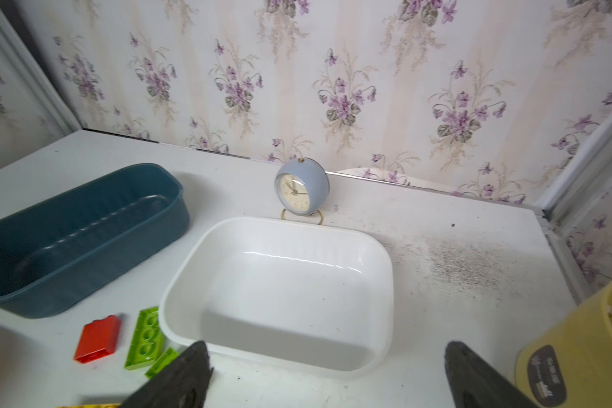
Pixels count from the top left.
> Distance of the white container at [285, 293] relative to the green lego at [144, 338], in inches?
Around 6.7 inches
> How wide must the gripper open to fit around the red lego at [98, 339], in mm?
Around 43 millimeters
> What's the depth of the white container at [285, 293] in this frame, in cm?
Around 33.0 centimeters
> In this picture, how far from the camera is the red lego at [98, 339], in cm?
Around 28.0 centimeters
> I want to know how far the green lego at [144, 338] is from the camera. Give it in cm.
Around 28.6 centimeters
